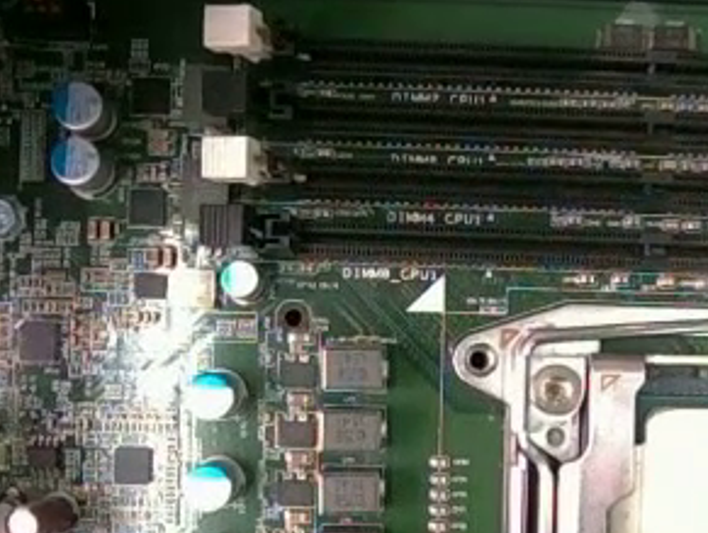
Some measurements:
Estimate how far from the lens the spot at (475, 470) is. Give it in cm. I'd say 16.6 cm.
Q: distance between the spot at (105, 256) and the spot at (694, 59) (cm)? Around 10.8 cm, point to point.
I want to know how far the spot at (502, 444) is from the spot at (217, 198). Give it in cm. It's about 6.4 cm.
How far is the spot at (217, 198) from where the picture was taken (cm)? 16.8 cm from the camera.
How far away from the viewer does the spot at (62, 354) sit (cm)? 17.2 cm, roughly.
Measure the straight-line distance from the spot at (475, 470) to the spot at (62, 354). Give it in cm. It's about 7.5 cm.
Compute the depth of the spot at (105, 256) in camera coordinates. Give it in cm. It's about 17.4 cm away.
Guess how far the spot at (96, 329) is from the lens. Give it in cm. The spot at (96, 329) sits about 17.3 cm away.
